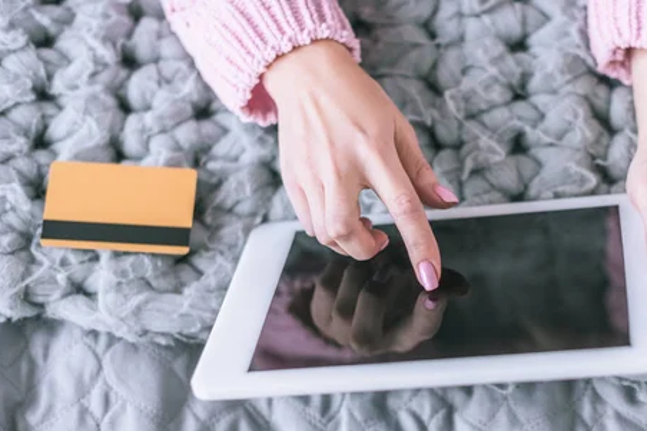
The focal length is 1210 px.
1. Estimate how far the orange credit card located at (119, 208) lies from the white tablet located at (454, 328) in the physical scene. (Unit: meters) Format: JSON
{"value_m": 0.220}
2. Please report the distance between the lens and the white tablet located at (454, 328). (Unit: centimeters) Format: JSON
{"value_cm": 61.0}
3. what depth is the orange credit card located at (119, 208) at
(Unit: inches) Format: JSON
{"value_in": 27.4}
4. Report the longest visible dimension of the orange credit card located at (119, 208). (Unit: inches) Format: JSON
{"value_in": 3.4}
